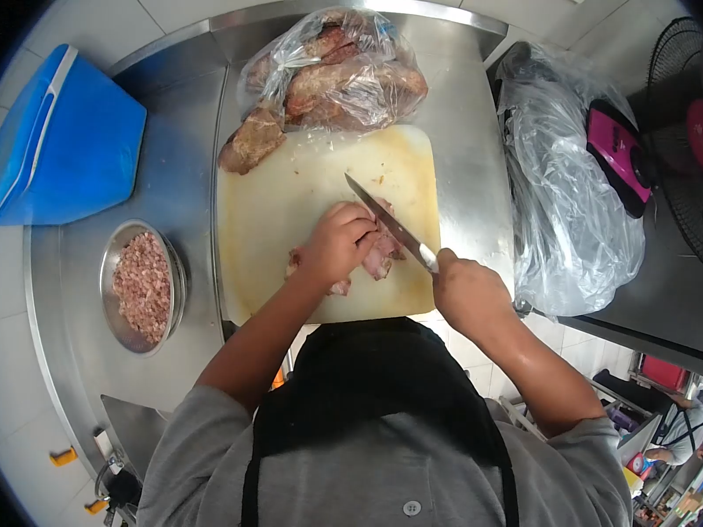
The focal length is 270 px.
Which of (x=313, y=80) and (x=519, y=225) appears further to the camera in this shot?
(x=519, y=225)

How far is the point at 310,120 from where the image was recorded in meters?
0.388

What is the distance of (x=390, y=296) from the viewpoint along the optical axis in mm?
448

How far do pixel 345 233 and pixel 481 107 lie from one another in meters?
0.433

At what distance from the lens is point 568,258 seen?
40.8cm

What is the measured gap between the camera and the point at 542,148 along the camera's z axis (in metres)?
0.387

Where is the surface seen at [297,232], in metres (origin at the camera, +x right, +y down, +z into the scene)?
(-0.091, -0.052, 0.448)

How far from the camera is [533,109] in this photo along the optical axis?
1.263ft

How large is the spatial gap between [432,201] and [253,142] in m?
0.316

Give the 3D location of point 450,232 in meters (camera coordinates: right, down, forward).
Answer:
(0.183, -0.060, 0.478)

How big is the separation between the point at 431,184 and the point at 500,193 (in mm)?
168

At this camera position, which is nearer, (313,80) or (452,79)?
(313,80)

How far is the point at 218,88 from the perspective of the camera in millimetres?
456

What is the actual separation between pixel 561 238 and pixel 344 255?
1.356 feet

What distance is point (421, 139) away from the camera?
0.438 m

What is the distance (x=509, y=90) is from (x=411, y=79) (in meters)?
0.258

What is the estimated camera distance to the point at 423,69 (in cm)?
46.7

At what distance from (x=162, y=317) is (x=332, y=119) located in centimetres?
45.7

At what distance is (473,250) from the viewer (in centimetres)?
48.0

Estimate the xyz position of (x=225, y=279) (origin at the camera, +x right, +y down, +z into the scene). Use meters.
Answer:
(-0.225, 0.027, 0.445)
